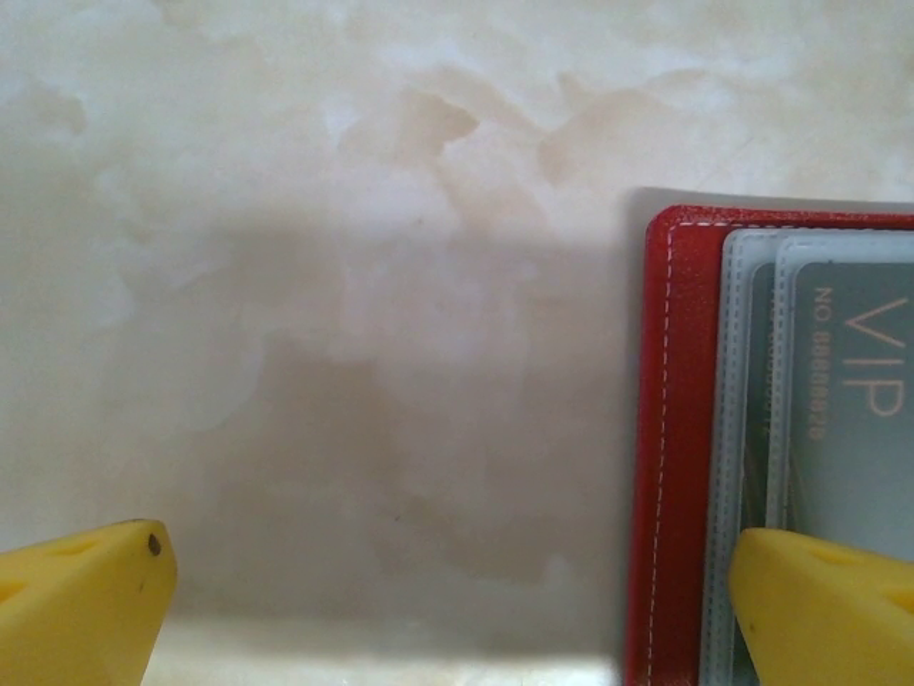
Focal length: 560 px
(1) Looking at this frame, how far are the fingertips from the red card holder at (683, 250)? I need it in mm. Just the number.
Solution: 65
